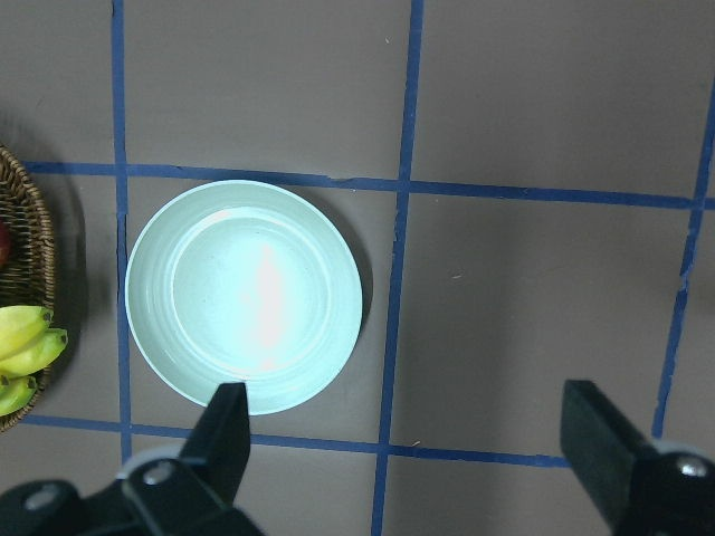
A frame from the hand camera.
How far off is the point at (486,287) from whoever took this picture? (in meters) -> 0.441 m.
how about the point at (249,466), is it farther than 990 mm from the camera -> No.
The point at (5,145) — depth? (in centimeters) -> 43.8 cm.
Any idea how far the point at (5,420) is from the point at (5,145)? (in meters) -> 0.233 m.
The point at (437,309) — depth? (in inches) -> 17.6 in.
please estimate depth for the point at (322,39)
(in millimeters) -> 411 mm.
